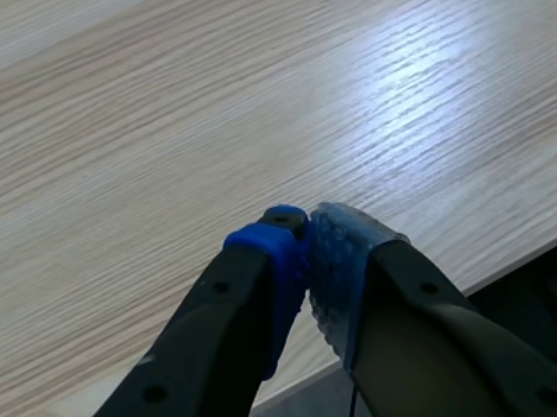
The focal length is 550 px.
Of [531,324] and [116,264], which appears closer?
[116,264]

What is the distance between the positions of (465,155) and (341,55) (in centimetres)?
7.2

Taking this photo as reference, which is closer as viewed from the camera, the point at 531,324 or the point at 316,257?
the point at 316,257

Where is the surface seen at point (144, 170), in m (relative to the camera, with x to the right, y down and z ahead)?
(-0.058, -0.016, 0.235)

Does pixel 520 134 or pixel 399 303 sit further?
pixel 520 134

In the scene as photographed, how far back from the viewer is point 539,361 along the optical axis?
72 millimetres

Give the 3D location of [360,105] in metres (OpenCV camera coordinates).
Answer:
(0.035, -0.044, 0.234)

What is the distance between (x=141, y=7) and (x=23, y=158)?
0.10m

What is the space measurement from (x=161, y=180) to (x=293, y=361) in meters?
0.09

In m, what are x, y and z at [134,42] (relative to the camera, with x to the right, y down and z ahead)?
(-0.071, -0.081, 0.267)

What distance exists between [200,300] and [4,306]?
0.16 meters

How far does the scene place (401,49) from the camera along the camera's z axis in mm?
243

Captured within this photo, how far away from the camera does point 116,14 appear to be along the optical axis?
27.6 cm

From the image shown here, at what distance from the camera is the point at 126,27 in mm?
272

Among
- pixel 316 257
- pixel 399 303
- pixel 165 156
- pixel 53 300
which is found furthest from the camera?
pixel 165 156

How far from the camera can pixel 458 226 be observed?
206mm

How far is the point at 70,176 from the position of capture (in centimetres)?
23.8

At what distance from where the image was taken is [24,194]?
0.779 feet

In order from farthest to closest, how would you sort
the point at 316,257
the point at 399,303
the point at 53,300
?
the point at 53,300 > the point at 316,257 > the point at 399,303

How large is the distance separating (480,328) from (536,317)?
1.182 ft

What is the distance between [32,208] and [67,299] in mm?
47

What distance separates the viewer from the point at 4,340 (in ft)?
0.69

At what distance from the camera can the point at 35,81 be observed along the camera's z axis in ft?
0.87
